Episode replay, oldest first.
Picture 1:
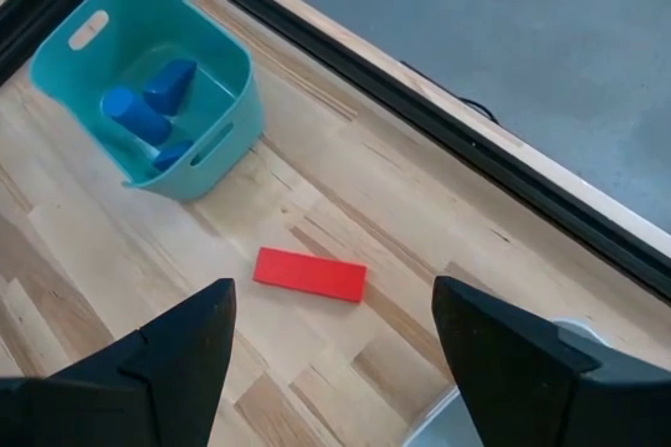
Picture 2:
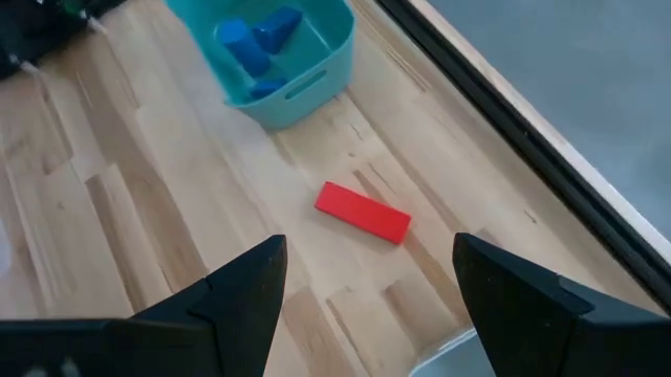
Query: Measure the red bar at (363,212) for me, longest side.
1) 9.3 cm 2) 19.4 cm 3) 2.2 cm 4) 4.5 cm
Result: 1
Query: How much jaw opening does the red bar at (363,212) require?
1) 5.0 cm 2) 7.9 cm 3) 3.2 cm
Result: 3
